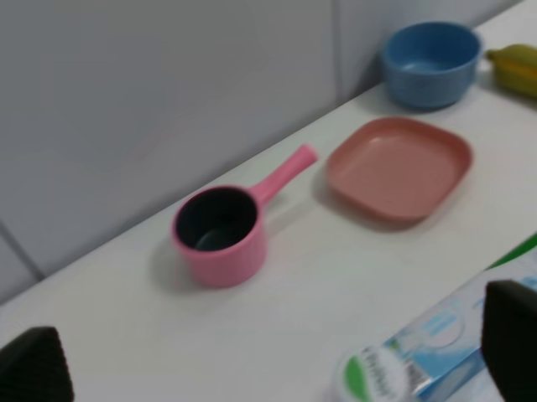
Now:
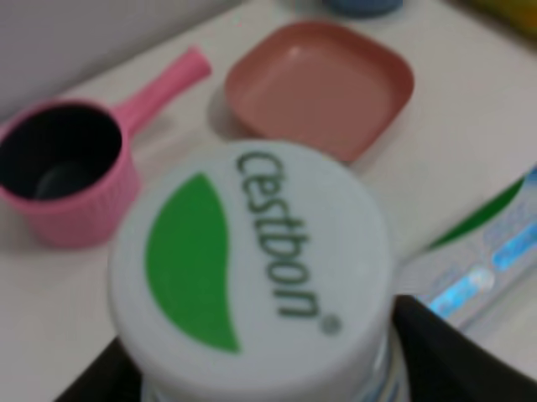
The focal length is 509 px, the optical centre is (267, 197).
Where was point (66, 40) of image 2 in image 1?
[213, 144]
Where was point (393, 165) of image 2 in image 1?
[461, 220]
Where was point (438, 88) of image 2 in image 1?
[495, 160]
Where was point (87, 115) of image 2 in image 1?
[234, 193]
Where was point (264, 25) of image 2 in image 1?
[351, 122]
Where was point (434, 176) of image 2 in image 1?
[496, 227]
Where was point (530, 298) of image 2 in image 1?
out of view
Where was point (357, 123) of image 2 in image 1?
[429, 190]
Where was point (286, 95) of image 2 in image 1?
[372, 173]
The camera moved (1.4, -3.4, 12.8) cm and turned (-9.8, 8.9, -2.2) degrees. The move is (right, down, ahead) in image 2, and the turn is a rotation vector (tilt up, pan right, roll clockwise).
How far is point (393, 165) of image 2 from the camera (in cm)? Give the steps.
Same point in image 1: (461, 220)
Lens distortion: small
Corrected for the turn = (461, 220) rotated by (9.8, -8.9, 2.2) degrees = (376, 139)
Disparity in y = 139 - 165 = -26 px
Pixels from centre = 139 - 197 = -58 px
Depth = (focal length * move down - pixels from centre * move ahead) / disparity = (509 * (-3.4) - (-58) * 12.8) / (-26) = (-1730.6 - (-742.4)) / (-26) = -988.2 / (-26) = 38.0 cm
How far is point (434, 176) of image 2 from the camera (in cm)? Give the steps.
Same point in image 1: (496, 227)
Lens distortion: small
Corrected for the turn = (496, 227) rotated by (9.8, -8.9, 2.2) degrees = (407, 147)
Disparity in y = 147 - 176 = -29 px
Pixels from centre = 147 - 197 = -50 px
Depth = (focal length * move down - pixels from centre * move ahead) / disparity = (509 * (-3.4) - (-50) * 12.8) / (-29) = (-1730.6 - (-640)) / (-29) = -1090.6 / (-29) = 37.6 cm
